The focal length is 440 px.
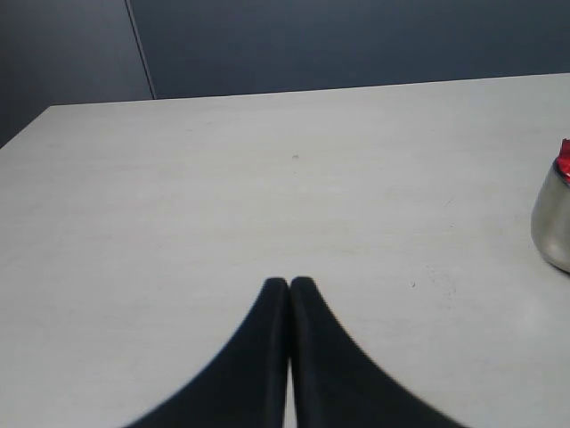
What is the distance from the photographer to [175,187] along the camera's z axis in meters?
0.505

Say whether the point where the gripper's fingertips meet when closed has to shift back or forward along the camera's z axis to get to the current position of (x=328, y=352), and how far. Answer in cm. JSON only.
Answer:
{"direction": "back", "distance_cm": 4.0}

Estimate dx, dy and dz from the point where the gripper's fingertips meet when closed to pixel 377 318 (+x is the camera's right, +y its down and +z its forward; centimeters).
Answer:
(6.9, 6.1, 21.1)

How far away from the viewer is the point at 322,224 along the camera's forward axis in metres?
0.429

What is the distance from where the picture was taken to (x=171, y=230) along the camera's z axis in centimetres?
44.0

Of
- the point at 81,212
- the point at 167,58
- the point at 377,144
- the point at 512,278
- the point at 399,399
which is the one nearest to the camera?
the point at 399,399

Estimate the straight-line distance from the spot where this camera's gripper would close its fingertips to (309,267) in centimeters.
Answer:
26.5

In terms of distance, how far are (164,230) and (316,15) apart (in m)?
0.594

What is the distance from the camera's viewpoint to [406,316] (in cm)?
33.0

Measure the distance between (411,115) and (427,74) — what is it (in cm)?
37.6

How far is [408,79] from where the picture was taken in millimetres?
938

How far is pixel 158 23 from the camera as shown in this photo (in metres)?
0.872

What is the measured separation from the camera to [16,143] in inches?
24.76

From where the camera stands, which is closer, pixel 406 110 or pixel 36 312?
pixel 36 312

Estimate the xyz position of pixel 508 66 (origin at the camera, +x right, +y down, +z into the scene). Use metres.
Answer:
(0.462, -0.262, 0.910)

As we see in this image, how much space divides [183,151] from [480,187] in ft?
1.175

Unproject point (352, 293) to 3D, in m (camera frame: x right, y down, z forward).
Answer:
(0.055, 0.080, 0.352)

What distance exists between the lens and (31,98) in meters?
0.960

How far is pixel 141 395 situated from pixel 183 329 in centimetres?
5.6

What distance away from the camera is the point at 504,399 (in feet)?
0.895

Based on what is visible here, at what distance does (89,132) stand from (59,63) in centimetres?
38.8

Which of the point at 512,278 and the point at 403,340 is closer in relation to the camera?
the point at 403,340

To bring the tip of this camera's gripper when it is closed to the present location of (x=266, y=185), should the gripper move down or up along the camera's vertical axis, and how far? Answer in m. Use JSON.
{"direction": "up", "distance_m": 0.042}

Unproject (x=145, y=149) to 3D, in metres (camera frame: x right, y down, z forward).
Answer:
(-0.184, -0.060, 0.587)

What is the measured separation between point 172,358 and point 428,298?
0.198m

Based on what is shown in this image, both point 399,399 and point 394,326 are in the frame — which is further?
point 394,326

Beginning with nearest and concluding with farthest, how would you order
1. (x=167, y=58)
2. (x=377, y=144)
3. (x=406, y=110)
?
(x=377, y=144)
(x=406, y=110)
(x=167, y=58)
